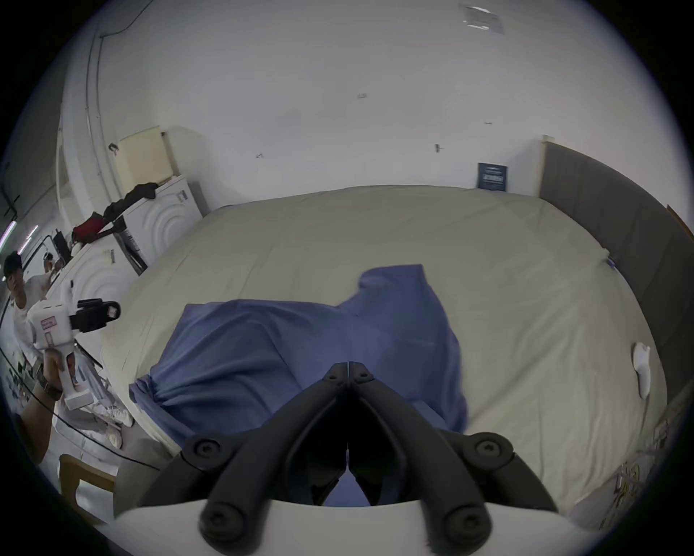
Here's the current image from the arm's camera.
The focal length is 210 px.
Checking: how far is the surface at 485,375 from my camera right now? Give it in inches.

9.3 in from the camera.

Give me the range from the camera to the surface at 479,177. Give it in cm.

Looks like 82.6 cm.

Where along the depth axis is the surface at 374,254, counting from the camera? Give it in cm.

Looks like 49.1 cm.

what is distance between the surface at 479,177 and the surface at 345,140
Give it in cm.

Around 70.9 cm.

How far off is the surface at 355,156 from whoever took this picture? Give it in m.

0.920 m from the camera.

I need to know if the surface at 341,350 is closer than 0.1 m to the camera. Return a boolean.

False

